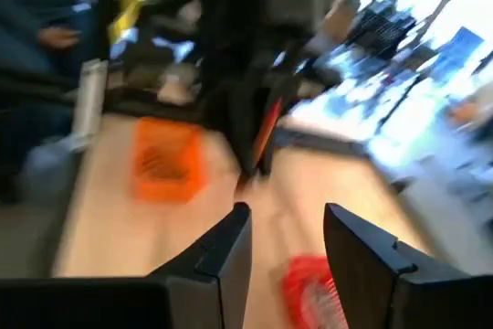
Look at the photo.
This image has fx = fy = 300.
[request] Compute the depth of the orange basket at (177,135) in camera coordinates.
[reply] Looks like 56.2 centimeters.
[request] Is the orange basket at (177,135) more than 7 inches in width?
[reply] No
